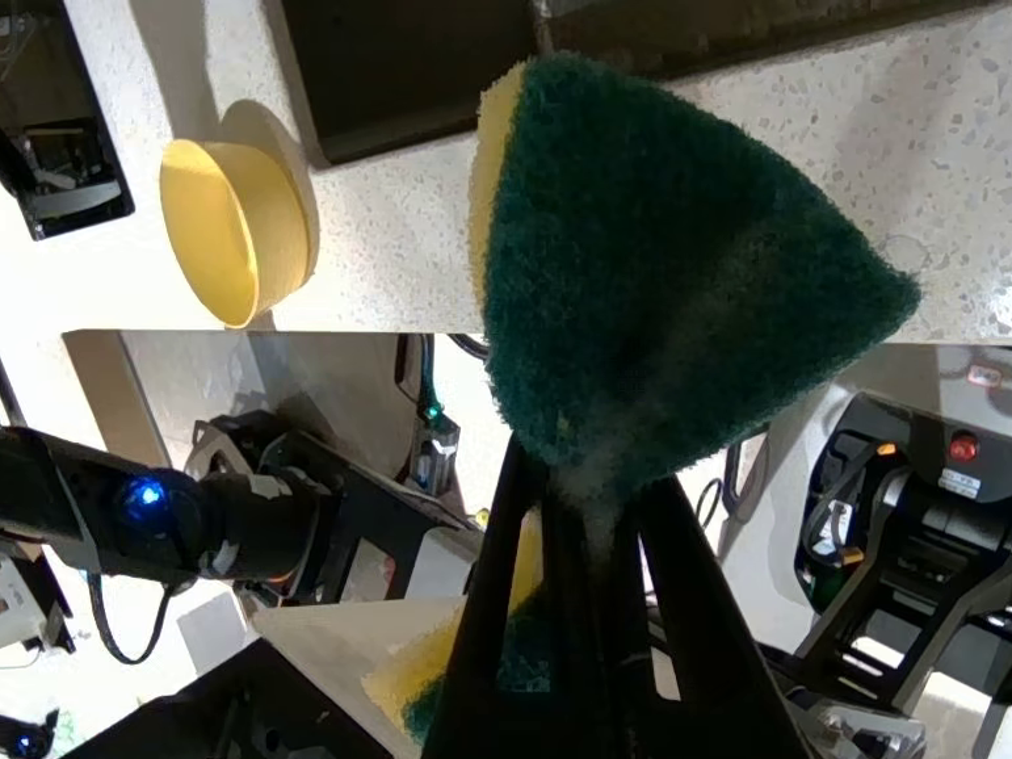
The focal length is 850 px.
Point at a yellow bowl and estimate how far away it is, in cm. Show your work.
Pixel: (256, 225)
Opposite edges: (203, 143), (269, 306)
Apparent span = √((269 - 203)² + (306 - 143)²) = 176 px
Actual span ≈ 10.2 cm
Distance from the camera = focal length · actual span / apparent span = 850 · 10.2 / 176 = 49.3 cm
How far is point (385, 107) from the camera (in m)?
0.54
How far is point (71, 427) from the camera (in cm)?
124.2
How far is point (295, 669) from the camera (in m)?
0.34
